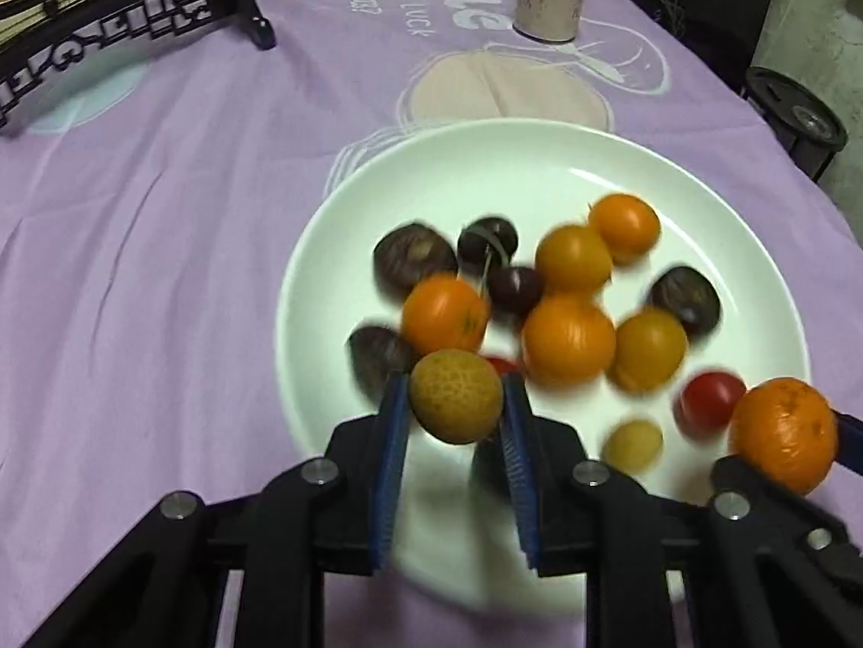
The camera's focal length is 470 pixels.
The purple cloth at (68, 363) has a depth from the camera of 18.2 cm.
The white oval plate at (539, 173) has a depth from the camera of 27.1 cm.
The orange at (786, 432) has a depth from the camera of 11.6 cm.
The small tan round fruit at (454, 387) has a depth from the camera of 11.0 cm.
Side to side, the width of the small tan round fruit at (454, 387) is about 2.3 cm.
